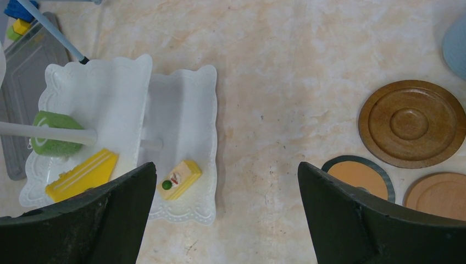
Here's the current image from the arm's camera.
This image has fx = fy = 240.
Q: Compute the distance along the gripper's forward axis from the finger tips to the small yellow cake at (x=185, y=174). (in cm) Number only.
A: 10.0
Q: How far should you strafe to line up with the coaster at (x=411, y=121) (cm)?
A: 22.5 right
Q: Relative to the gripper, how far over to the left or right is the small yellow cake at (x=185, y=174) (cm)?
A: 6.6 left
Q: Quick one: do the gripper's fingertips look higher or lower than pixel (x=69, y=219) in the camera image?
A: higher
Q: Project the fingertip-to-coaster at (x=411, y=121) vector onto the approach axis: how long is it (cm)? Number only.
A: 11.8
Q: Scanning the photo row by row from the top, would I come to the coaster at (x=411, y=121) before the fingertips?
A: yes
